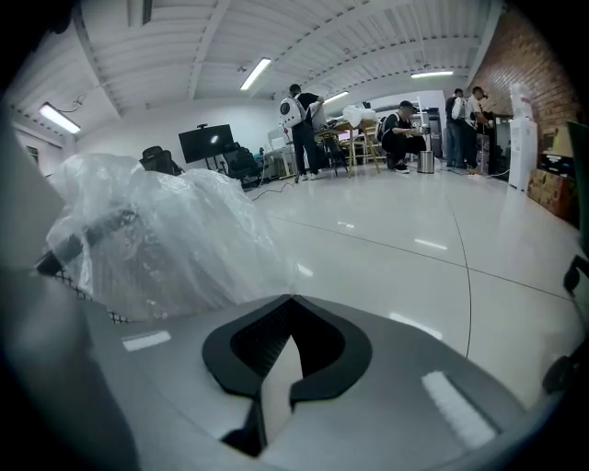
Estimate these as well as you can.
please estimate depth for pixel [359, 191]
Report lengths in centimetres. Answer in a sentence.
In this image, the depth of pixel [359, 191] is roughly 101.5cm.
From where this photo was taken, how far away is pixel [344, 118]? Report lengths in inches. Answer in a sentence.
Seen from the camera, pixel [344, 118] lies at a depth of 53.5in.
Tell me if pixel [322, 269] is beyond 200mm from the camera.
Yes.
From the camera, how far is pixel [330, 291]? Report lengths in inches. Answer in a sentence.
The depth of pixel [330, 291] is 11.6in.
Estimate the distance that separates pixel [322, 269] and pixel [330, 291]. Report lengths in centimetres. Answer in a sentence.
Pixel [330, 291] lies at a distance from pixel [322, 269] of about 7.8cm.
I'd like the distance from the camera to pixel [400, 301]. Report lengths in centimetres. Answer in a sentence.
The range from the camera to pixel [400, 301] is 22.1cm.
